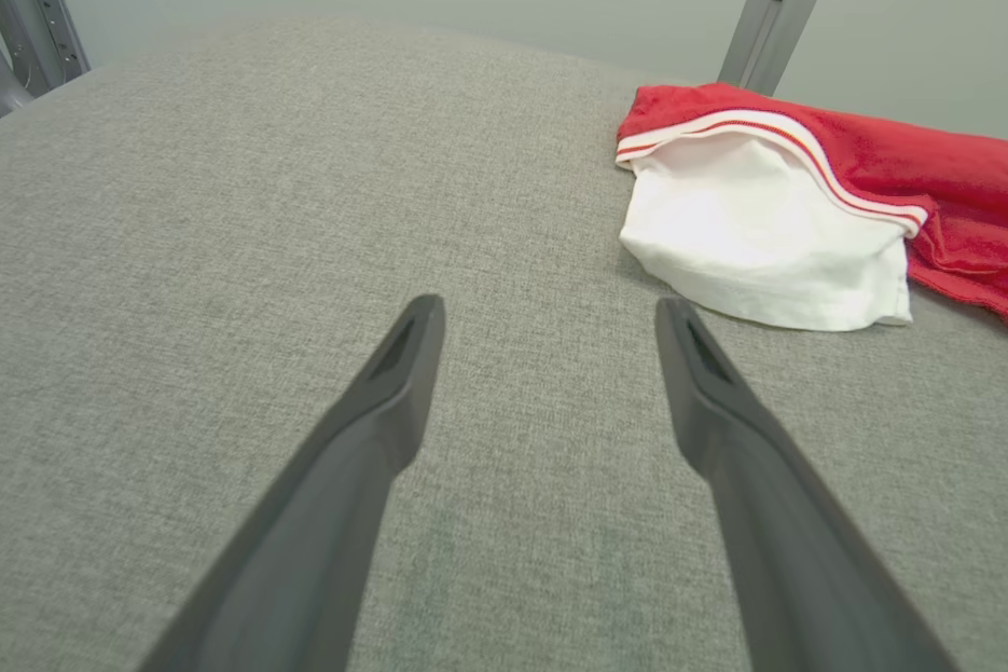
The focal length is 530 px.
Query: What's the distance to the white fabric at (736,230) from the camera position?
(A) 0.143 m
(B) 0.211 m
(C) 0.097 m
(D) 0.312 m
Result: B
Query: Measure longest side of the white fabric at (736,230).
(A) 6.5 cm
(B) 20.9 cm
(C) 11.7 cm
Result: C
